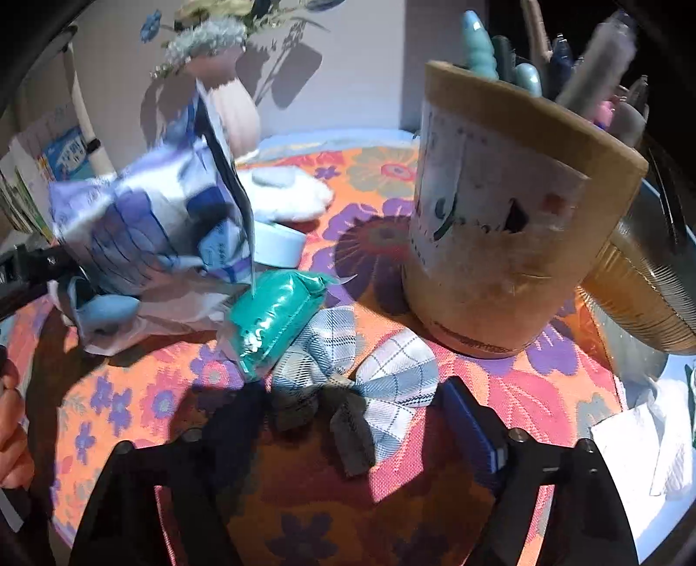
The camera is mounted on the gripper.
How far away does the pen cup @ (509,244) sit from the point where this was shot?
About 0.074 m
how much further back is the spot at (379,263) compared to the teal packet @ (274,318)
About 0.056 m
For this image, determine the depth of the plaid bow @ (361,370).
About 0.110 m
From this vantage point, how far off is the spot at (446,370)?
About 0.124 m
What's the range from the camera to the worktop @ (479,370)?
About 0.122 m
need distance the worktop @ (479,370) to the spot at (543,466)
About 0.072 m
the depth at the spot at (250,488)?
About 0.093 m
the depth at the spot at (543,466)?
About 0.052 m
